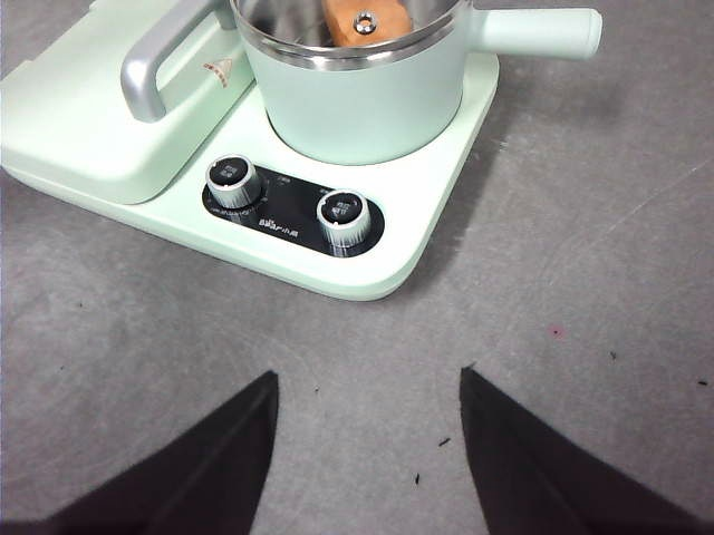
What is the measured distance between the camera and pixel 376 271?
0.31 meters

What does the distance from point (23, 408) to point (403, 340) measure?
0.864 feet

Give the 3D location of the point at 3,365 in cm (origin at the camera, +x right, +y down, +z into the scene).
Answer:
(-26.1, 7.2, 36.3)

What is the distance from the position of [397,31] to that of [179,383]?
268 mm

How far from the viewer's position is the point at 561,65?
47.6 cm

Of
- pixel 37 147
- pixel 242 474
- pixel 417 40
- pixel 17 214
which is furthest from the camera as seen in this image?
pixel 17 214

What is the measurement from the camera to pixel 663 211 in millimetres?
380

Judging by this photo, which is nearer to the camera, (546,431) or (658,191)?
(546,431)

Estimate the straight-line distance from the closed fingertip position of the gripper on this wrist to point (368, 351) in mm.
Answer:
221

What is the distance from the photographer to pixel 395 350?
34.2cm

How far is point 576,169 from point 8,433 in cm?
45.7

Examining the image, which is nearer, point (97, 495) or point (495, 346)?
point (97, 495)

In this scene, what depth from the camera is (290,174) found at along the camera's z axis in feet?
1.18

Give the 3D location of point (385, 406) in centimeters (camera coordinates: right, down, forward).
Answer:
(1.3, 9.0, 32.2)

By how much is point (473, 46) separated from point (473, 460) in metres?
0.30

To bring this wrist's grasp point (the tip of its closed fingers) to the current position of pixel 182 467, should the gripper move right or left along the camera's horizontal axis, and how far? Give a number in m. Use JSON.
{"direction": "left", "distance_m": 0.030}

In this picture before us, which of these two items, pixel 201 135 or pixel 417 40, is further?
pixel 201 135

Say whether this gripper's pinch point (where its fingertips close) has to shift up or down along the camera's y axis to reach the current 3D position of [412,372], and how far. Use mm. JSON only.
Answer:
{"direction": "down", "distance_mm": 41}

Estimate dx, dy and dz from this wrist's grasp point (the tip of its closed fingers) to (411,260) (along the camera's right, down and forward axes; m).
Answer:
(0.028, -0.033, 0.196)

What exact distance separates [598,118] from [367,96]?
0.784 ft

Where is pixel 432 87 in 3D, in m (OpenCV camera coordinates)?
(0.043, -0.115, 0.323)

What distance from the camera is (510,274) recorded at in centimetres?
36.5

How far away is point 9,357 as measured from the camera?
366 millimetres

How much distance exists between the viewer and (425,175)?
34.9 centimetres

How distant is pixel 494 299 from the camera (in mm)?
355

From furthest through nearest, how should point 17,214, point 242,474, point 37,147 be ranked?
point 17,214 > point 37,147 > point 242,474

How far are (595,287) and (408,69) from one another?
0.20 metres
